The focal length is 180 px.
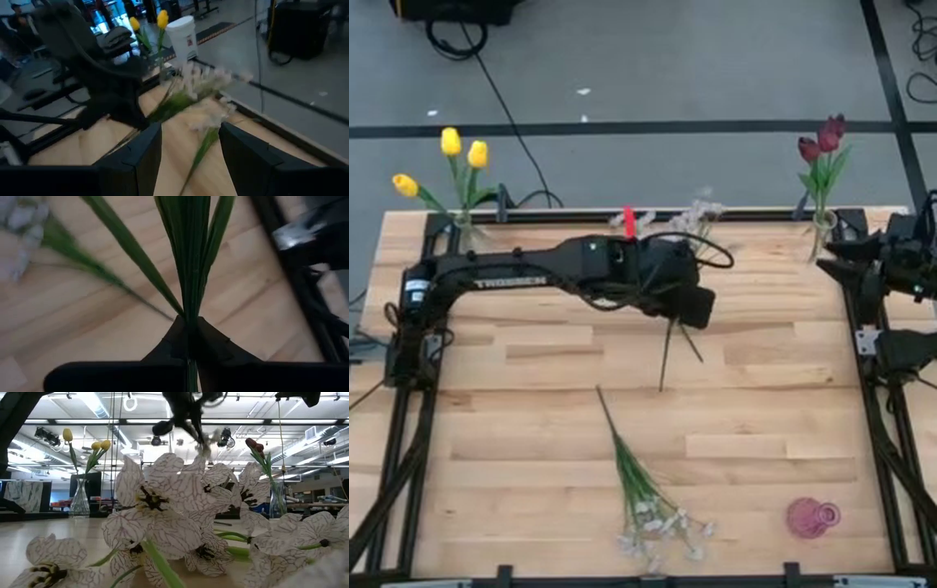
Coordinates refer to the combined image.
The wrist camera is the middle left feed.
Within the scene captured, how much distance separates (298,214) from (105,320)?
55.3 centimetres

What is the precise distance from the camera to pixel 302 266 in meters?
0.41

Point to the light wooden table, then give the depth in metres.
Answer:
[98, 327], 0.275 metres

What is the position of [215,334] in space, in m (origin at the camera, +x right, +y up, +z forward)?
(0.018, -0.018, 0.081)

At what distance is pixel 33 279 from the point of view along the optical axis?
0.817 ft

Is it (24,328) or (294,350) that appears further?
(294,350)

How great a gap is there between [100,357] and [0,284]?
16.4cm

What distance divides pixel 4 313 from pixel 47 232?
12.3 centimetres

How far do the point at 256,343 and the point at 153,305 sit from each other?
0.801ft

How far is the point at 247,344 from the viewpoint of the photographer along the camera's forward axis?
0.38m

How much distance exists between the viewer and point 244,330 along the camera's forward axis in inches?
14.86

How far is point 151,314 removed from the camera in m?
0.31

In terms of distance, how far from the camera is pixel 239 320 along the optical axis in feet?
1.23

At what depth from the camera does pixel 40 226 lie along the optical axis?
244 mm

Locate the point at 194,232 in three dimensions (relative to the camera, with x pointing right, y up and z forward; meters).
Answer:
(0.008, 0.028, 0.078)

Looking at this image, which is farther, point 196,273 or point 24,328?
point 24,328

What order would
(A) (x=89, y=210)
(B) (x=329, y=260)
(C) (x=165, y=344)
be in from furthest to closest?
1. (B) (x=329, y=260)
2. (A) (x=89, y=210)
3. (C) (x=165, y=344)

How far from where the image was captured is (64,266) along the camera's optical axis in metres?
0.26
